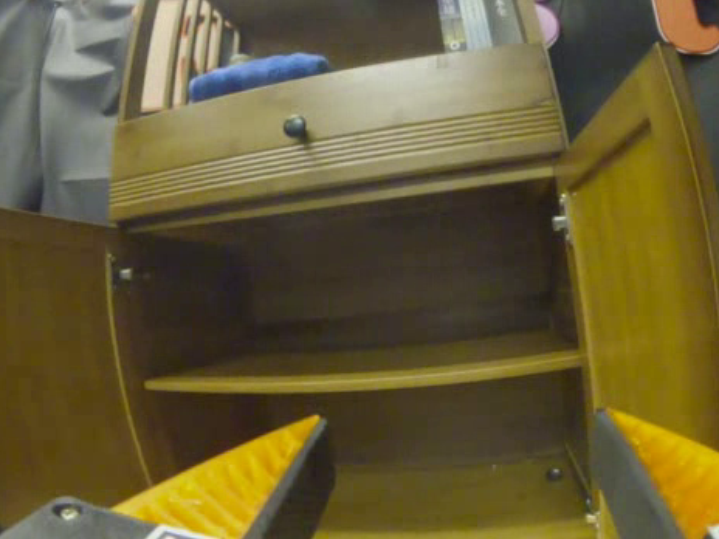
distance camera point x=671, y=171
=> Approximately 208 mm.
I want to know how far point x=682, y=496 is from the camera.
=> Approximately 88 mm.
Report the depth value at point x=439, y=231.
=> Approximately 875 mm.
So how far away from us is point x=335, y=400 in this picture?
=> Approximately 895 mm.
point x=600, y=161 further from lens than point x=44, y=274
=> No.
